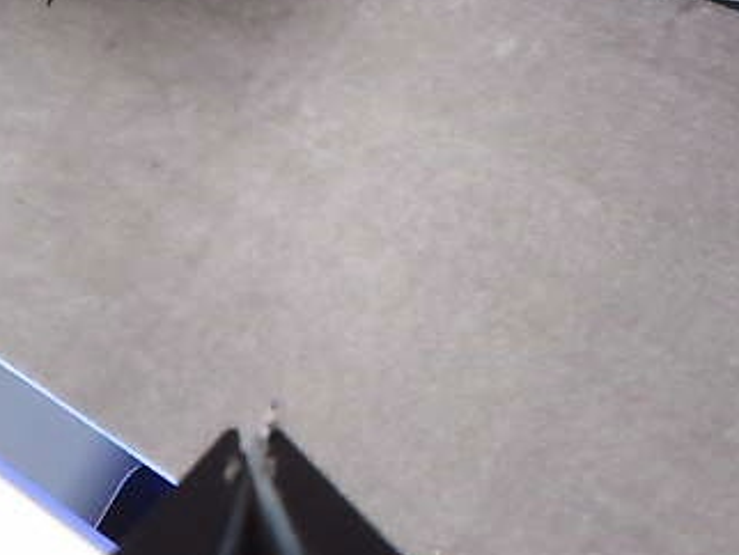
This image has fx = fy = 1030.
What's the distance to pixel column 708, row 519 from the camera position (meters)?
~0.361 m
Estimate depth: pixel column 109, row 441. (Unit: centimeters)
~42.8 cm
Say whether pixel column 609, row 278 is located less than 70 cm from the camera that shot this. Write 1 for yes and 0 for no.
1
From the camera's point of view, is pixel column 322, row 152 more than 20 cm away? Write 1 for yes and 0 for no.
1
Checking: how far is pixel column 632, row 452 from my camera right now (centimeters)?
~37.1 cm
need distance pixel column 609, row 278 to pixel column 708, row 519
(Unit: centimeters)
~8.7 cm
